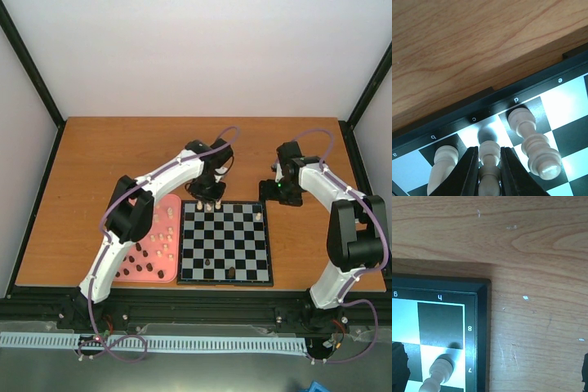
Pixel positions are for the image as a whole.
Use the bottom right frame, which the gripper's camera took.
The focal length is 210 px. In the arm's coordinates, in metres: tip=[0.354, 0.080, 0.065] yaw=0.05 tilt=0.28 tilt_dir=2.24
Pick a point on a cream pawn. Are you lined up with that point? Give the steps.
Cream pawn: at (437, 378)
Spot straight below the gripper: (509, 315)
Error right in the image ≈ -0.043 m
Error up in the image ≈ -0.035 m
Image right, in the arm's axes = (cos(yaw), sin(yaw)) = (cos(0.05), sin(0.05)) = (0.999, 0.050)
Image up, in the arm's axes = (-sin(yaw), cos(yaw)) = (-0.050, 0.999)
Move = error right * image right + error up * image up = -0.043 * (0.999, 0.050) + (-0.035) * (-0.050, 0.999) = (-0.041, -0.037) m
Target = tip + move = (0.354, 0.080) + (-0.041, -0.037) = (0.313, 0.043) m
Length of the move = sqrt((-0.041)^2 + (-0.037)^2) = 0.055 m
Lined up (within 0.02 m)? 0.055 >= 0.02, so no
